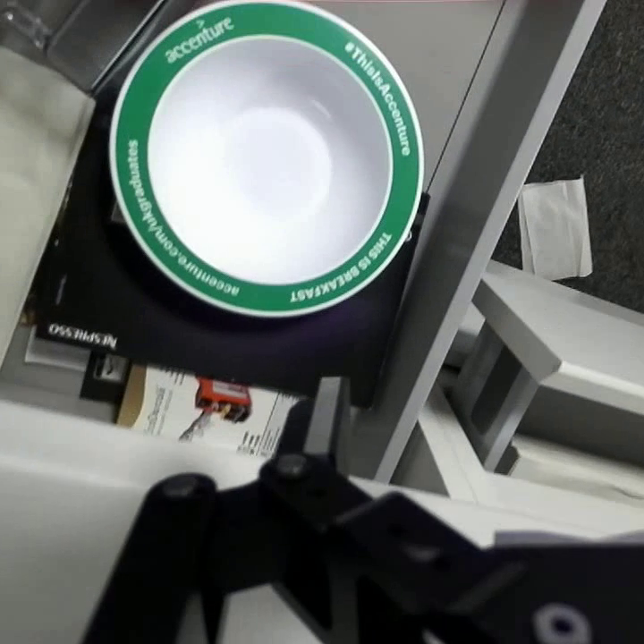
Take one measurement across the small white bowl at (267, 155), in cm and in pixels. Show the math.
Actual span ~ 16.5 cm
Edge pixels: (111, 159), (422, 159)
Apparent span = 422 - 111 = 311 px
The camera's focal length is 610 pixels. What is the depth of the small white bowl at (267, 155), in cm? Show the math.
Distance from the camera = focal length * actual span / apparent span = 610 * 16.5 / 311 = 32.4 cm
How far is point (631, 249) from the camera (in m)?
1.262
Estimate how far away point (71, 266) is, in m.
0.355
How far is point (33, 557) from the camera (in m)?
0.231
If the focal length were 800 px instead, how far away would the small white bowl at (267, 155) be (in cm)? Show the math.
Distance from the camera = focal length * actual span / apparent span = 800 * 16.5 / 311 = 42.4 cm
